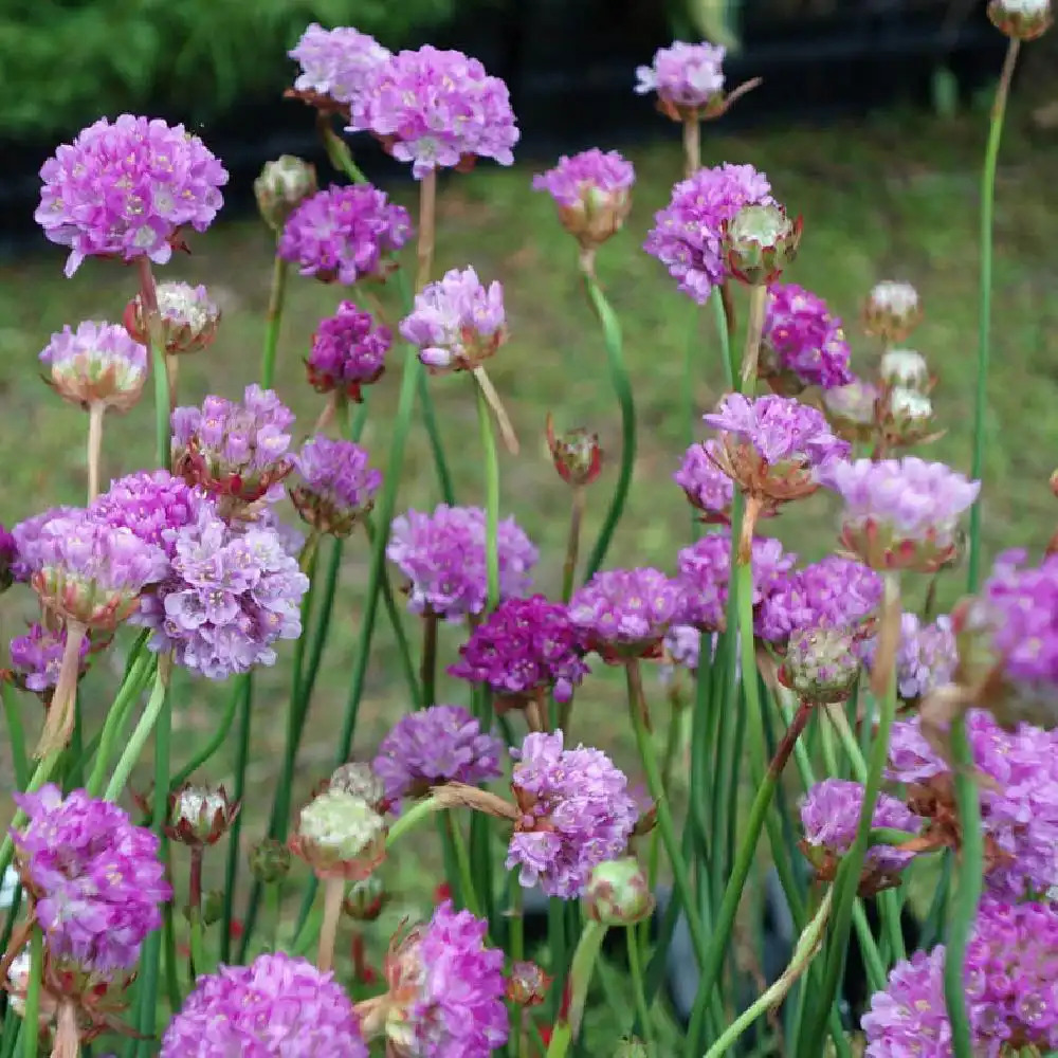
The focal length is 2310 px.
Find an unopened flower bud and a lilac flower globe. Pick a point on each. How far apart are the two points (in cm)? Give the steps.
Unopened flower bud: at (761, 243), depth ≈ 29.9 cm
Lilac flower globe: at (127, 190), depth ≈ 30.1 cm
Gap across the image ≈ 8.3 cm
Depth gap = 30.1 - 29.9 = 0.2 cm
Distance = sqrt(gap across the image^2 + depth gap^2) = sqrt(8.3^2 + 0.2^2) = 8.3 cm
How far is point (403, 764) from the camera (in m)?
0.338
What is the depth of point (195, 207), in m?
0.303
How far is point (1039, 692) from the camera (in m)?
0.221
